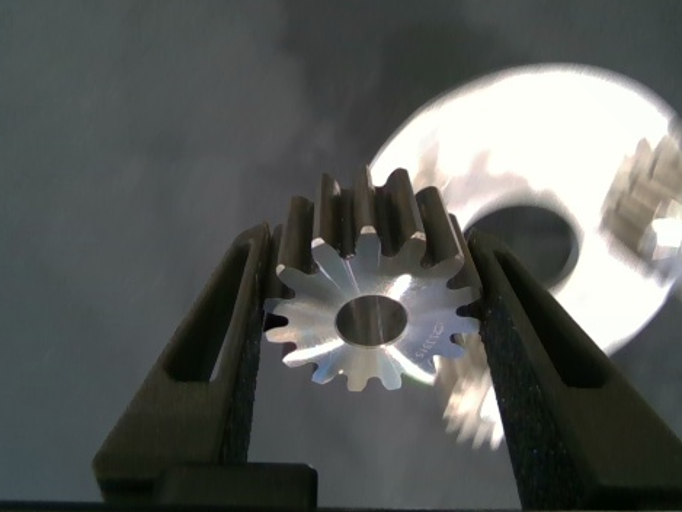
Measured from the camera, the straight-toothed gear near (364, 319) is 10.5 cm away.
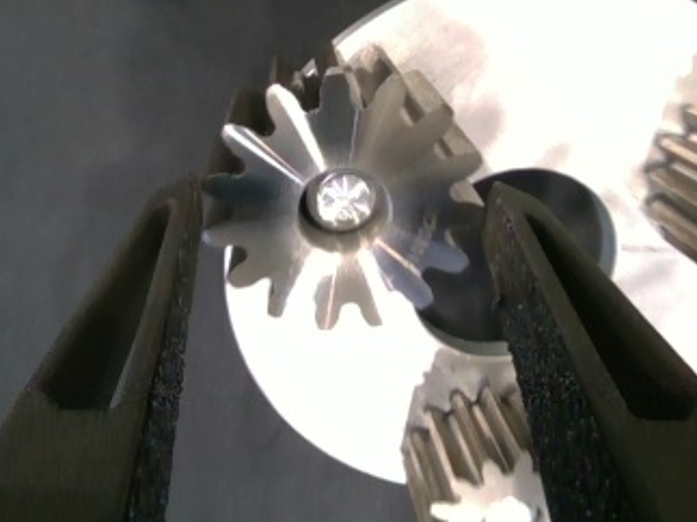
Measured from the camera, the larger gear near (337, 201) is 12.2 cm away.
